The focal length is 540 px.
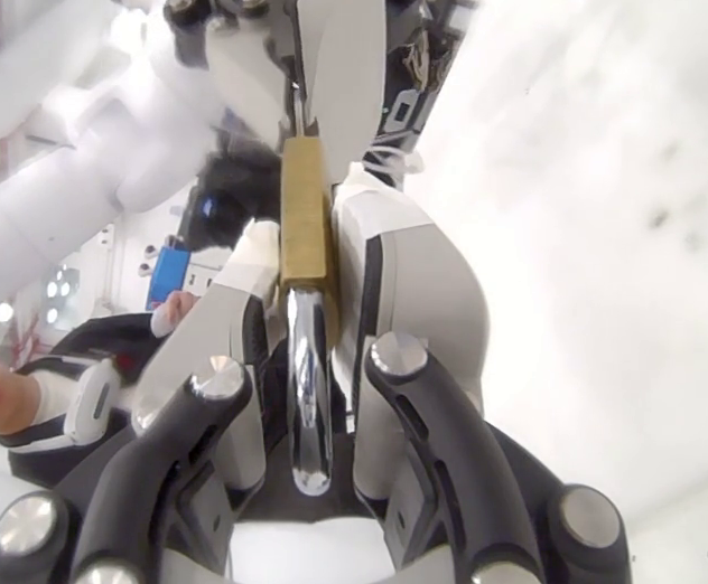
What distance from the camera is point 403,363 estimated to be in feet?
0.28

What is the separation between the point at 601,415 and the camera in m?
0.28

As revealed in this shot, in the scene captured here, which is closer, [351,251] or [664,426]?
[351,251]

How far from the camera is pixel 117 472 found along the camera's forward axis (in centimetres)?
7.4

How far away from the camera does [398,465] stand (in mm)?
88

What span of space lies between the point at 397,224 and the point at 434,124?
51.8 cm

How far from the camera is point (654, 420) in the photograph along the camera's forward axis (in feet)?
0.80

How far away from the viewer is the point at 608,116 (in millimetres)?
305

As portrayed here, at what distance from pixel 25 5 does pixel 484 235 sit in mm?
5950

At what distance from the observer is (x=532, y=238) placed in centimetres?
35.9

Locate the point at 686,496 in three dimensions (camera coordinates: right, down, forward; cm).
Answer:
(13.3, 8.2, 22.4)

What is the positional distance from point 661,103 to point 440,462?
0.27 m

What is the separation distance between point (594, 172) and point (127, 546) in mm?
311

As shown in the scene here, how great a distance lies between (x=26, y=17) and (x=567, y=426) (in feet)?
20.17

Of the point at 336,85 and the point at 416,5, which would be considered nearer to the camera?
the point at 336,85

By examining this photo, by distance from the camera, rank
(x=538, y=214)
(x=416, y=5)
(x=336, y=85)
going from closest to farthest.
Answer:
(x=336, y=85) → (x=416, y=5) → (x=538, y=214)

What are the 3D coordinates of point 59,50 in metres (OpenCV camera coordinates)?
(-2.890, -2.353, 4.885)

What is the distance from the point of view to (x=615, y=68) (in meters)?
0.30

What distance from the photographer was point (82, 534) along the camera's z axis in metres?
0.07

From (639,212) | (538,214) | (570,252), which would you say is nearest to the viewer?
(639,212)

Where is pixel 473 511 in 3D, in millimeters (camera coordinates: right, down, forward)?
(15, 28, 71)

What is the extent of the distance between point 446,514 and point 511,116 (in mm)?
397

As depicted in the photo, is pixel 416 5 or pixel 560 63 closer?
pixel 416 5
